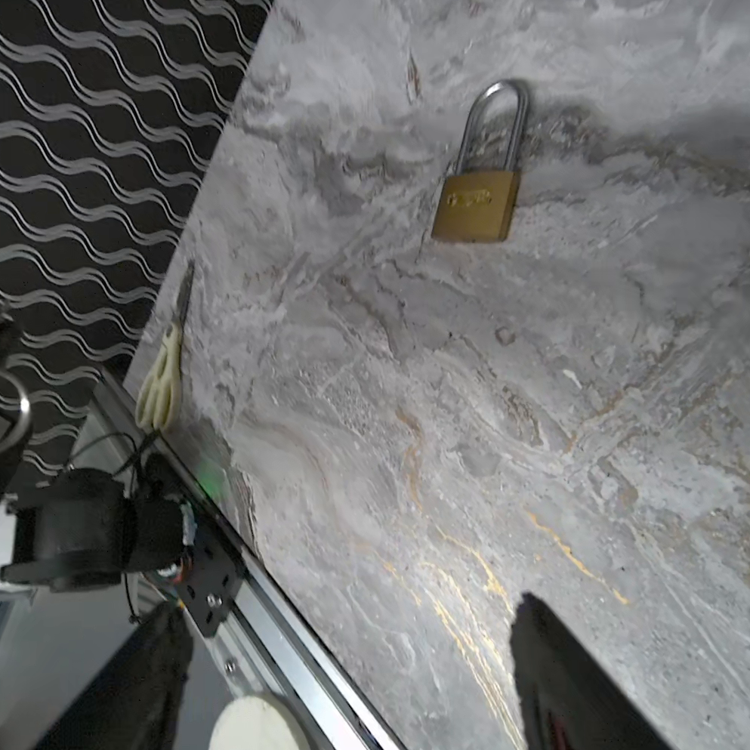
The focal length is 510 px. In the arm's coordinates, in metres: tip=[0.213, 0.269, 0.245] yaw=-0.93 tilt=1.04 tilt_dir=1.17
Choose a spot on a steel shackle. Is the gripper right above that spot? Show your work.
Steel shackle: pixel (516, 132)
Going straight down, the gripper lands at: (636, 575)
Error right in the picture ~ -0.020 m
Error up in the picture ~ 0.266 m
Picture right, in the arm's axes = (cos(yaw), sin(yaw)) = (cos(-0.93), sin(-0.93)) = (0.598, -0.802)
Picture up, in the arm's axes = (-sin(yaw), cos(yaw)) = (0.802, 0.598)
Move = error right * picture right + error up * picture up = -0.020 * (0.598, -0.802) + 0.266 * (0.802, 0.598) = (0.201, 0.175) m
New position = tip + move = (0.213, 0.269) + (0.201, 0.175) = (0.414, 0.444) m
Length of the move = sqrt(0.201**2 + 0.175**2) = 0.267 m
Lined up (within 0.02 m)? 0.267 >= 0.02, so no
